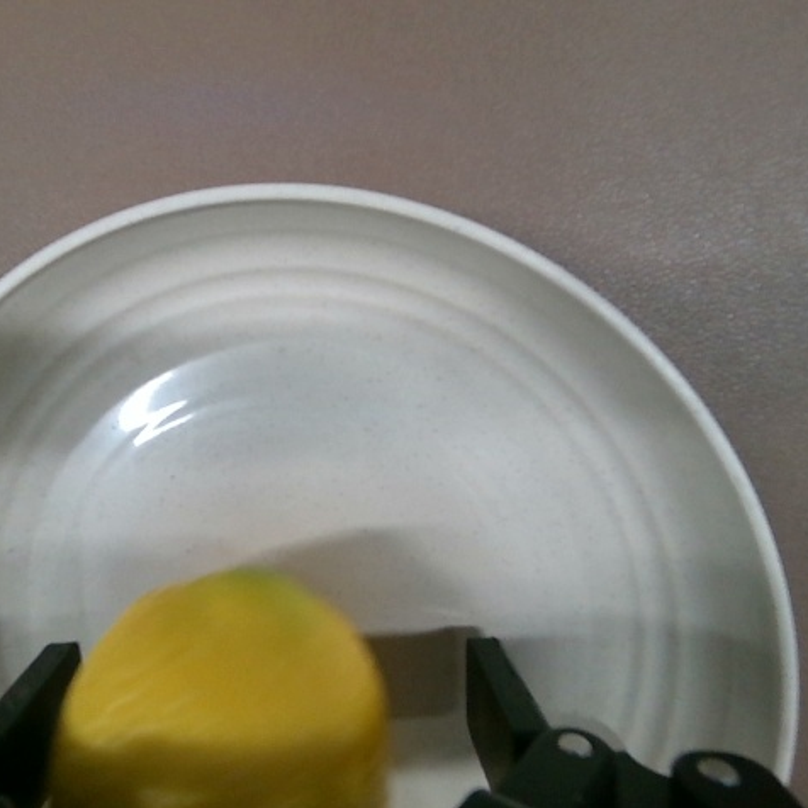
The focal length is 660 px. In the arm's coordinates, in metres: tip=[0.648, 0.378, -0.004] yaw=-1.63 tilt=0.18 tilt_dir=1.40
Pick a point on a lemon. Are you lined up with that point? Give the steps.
Lemon: pixel (223, 698)
Going straight down, the gripper lands at: (276, 649)
Gap right in the picture: about 0.002 m
Gap up in the picture: about 0.014 m (measured parallel to the ground, though from here the point appears below the landing spot)
Picture right, in the arm's axes = (cos(yaw), sin(yaw)) = (cos(-1.63), sin(-1.63)) = (-0.059, -0.998)
Picture up, in the arm's axes = (-sin(yaw), cos(yaw)) = (0.998, -0.059)
Move = gap right * picture right + gap up * picture up = 0.002 * (-0.059, -0.998) + 0.014 * (0.998, -0.059) = (0.014, -0.003) m
Target = tip + move = (0.648, 0.378) + (0.014, -0.003) = (0.662, 0.375) m
Length of the move = sqrt(0.014^2 + (-0.003)^2) = 0.014 m
Lined up (within 0.02 m)? 0.014 < 0.02, so yes
